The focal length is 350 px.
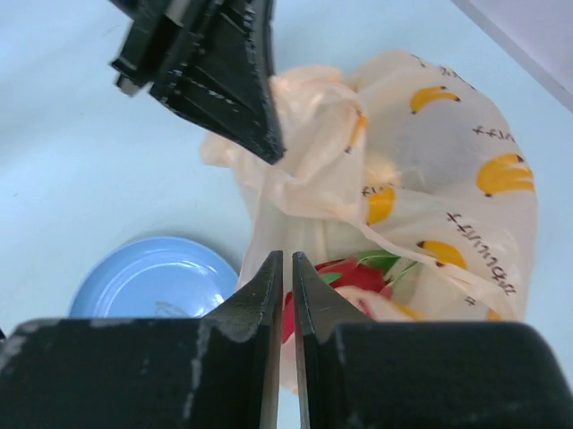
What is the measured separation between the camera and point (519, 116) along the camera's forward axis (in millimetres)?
456

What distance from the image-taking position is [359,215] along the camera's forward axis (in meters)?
0.295

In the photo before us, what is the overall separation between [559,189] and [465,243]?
10.27 inches

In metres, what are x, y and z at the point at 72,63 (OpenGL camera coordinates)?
(-0.278, 0.192, -0.457)

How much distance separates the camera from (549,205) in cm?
43.1

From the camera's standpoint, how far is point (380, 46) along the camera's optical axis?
1.528 ft

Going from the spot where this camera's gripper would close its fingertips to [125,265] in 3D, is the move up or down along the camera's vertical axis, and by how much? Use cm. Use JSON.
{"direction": "down", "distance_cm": 4.4}

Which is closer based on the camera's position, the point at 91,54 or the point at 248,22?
the point at 248,22

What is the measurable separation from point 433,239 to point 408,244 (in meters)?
0.020

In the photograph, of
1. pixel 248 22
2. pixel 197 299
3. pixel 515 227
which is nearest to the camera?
pixel 248 22

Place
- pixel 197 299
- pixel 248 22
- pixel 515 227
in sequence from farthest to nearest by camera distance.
pixel 197 299
pixel 515 227
pixel 248 22

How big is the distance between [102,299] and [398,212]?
1.059ft

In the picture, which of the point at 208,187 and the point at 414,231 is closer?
the point at 414,231

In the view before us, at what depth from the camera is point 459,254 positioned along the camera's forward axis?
0.918 feet

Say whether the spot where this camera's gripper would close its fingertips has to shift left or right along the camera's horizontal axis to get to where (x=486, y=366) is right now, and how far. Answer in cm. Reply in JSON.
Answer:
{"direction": "right", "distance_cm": 2.0}

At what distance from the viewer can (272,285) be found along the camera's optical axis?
104 mm

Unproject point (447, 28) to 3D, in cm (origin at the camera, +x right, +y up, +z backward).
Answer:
(22.1, 25.0, -47.6)

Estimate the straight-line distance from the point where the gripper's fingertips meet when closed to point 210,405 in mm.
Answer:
108

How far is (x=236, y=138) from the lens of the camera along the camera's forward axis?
22.3 cm

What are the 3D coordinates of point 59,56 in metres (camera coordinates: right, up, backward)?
(-0.295, 0.202, -0.459)

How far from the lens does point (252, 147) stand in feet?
0.743

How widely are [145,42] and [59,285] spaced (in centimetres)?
34.4

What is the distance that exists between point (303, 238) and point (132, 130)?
25.3 centimetres

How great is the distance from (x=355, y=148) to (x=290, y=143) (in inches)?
1.99

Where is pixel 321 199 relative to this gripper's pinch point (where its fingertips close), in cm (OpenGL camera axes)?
(3.0, 2.7, -13.5)

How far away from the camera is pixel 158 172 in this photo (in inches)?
16.80
